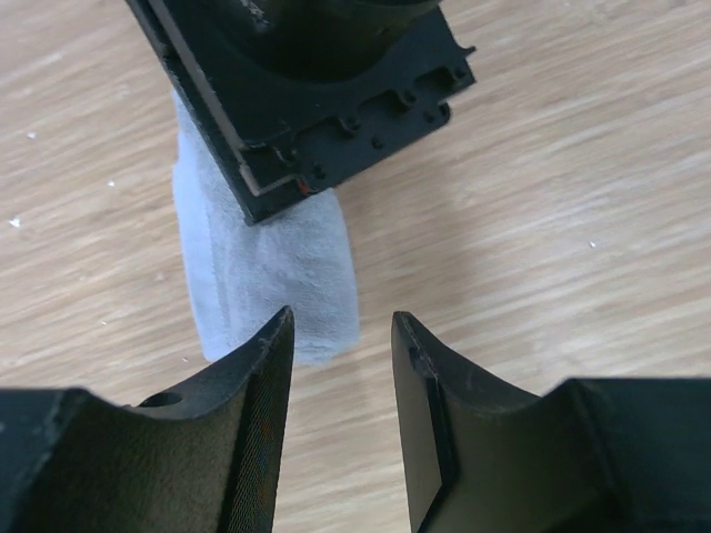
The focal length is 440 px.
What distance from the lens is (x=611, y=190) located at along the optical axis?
0.695 feet

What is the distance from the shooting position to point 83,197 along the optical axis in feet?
0.821

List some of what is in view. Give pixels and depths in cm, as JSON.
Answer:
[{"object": "grey towel", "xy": [279, 267], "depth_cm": 19.7}]

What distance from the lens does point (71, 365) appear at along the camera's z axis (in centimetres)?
24.8

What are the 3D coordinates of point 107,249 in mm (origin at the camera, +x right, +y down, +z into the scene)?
(-142, -11, 247)

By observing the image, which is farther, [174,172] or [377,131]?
[174,172]

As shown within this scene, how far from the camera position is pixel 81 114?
25.2cm

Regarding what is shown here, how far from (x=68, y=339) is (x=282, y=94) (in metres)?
0.220

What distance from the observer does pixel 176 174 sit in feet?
0.776

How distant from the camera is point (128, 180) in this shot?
24.7 centimetres

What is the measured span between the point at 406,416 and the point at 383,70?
9.5 centimetres

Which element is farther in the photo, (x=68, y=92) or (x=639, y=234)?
(x=68, y=92)

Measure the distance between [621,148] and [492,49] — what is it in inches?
3.18

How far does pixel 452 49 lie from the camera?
129 mm

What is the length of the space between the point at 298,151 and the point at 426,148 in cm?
12.4

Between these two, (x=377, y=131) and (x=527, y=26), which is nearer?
(x=377, y=131)

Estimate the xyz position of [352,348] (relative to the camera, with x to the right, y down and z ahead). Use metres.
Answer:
(-0.002, 0.041, 0.227)

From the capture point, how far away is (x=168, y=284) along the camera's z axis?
0.242 m
